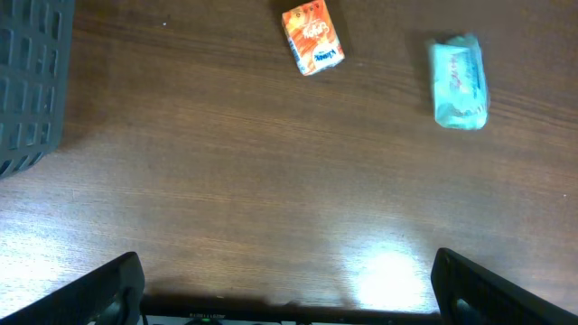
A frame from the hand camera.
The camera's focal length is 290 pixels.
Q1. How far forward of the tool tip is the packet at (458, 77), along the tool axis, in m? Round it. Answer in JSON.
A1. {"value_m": 0.31}

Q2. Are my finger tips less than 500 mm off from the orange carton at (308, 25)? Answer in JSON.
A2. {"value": true}

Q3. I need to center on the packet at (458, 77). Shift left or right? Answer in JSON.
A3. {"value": "right"}

